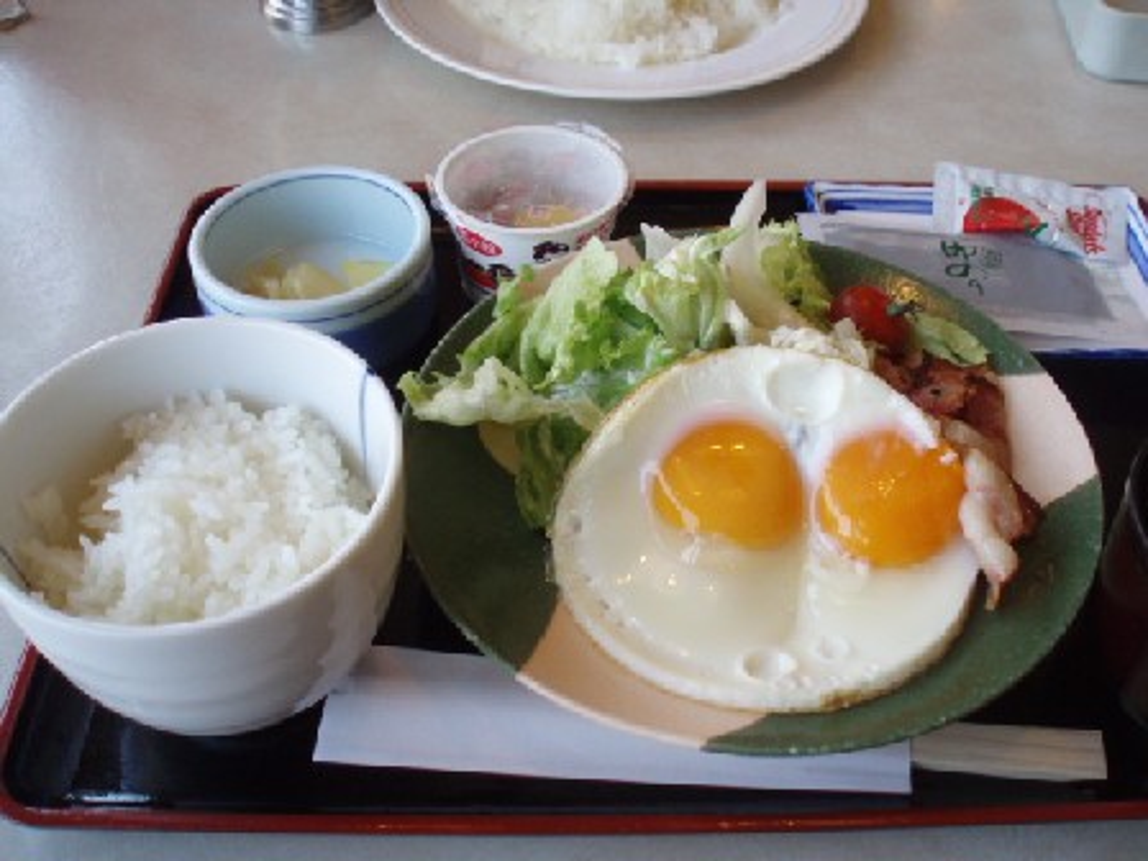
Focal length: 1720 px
The true length of the shredded lettuce at 631,336, not its pixel size, is 169 millimeters.
Width-wise, the white plastic cup comes in at 65 millimeters.
The breadth of the fried egg is about 118 millimeters.
From the viewpoint of this photo, the white plastic cup is 611 millimeters away.
Given the small white bowl at 326,242 and the fried egg, the farther one from the lens is the small white bowl.
